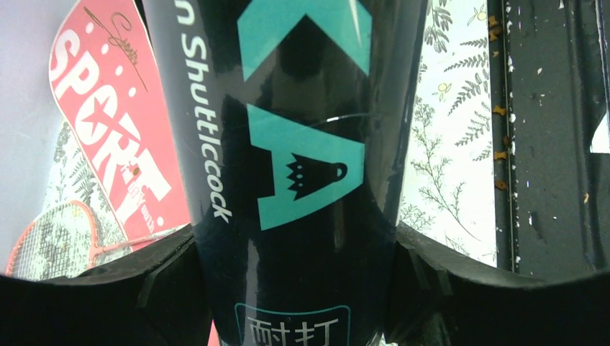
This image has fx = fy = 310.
1. Given the gripper's current pointing direction, how far ahead of the fingertips is the black rail seen at (554, 144) in mm? Digits only.
90
2. I need to center on the black rail seen at (554, 144). Shift left or right?
right
